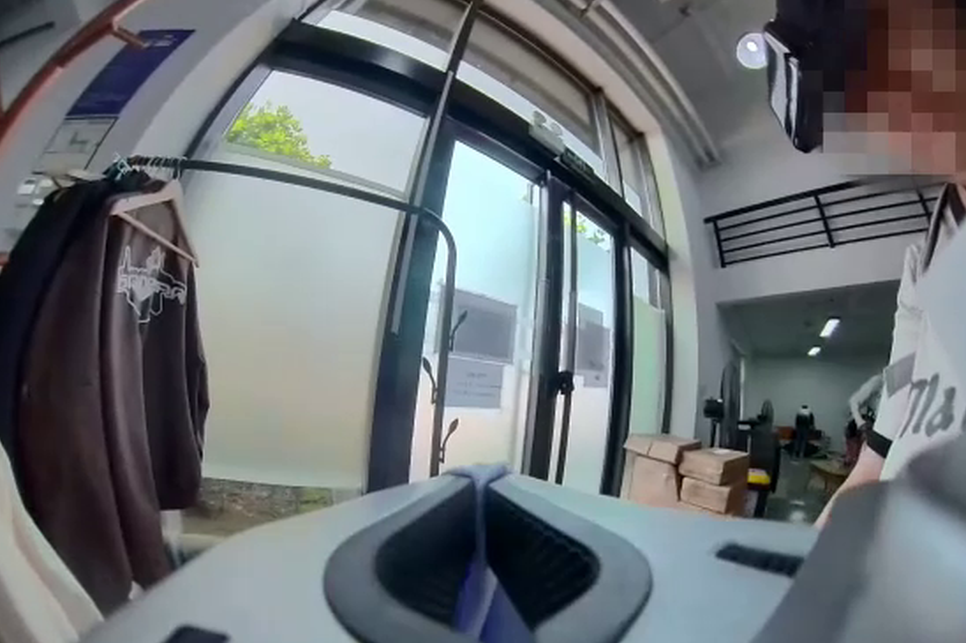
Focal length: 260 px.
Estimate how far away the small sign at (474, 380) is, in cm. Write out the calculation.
Real span: about 21.4 cm
Edge pixels: (471, 407), (477, 360)
Apparent span = sqrt((477 - 471)^2 + (407 - 360)^2) = 47 px
Depth = focal length * real span / apparent span = 260 * 21.4 / 47 = 118.4 cm
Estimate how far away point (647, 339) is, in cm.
210.3
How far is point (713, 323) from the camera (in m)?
2.503
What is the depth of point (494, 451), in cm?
121.9
